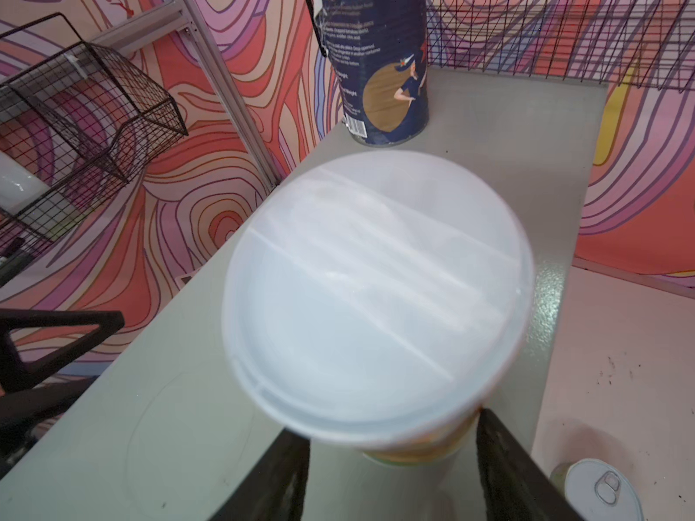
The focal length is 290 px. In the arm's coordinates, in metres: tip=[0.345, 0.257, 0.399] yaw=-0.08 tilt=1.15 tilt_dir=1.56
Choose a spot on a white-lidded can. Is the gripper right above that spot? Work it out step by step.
White-lidded can: pixel (600, 492)
Spot straight below the gripper: (384, 426)
Error right in the picture ≈ 0.193 m
Error up in the picture ≈ -0.008 m
Picture right, in the arm's axes = (cos(yaw), sin(yaw)) = (cos(-0.08), sin(-0.08)) = (0.997, -0.080)
Picture up, in the arm's axes = (-sin(yaw), cos(yaw)) = (0.080, 0.997)
Move = error right × picture right + error up × picture up = 0.193 × (0.997, -0.080) + (-0.008) × (0.080, 0.997) = (0.192, -0.023) m
New position = tip + move = (0.345, 0.257) + (0.192, -0.023) = (0.537, 0.234) m
Length of the move = √(0.192² + (-0.023)²) = 0.193 m
Lined up (within 0.02 m)? 0.193 ≥ 0.02, so no
